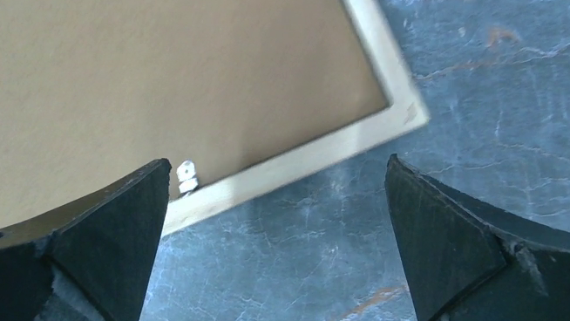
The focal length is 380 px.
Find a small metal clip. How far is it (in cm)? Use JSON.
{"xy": [186, 170], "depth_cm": 21.9}
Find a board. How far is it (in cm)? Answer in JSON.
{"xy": [132, 39], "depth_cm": 22.3}
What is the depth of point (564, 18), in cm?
21.5
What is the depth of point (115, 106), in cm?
21.8
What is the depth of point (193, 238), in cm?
21.7
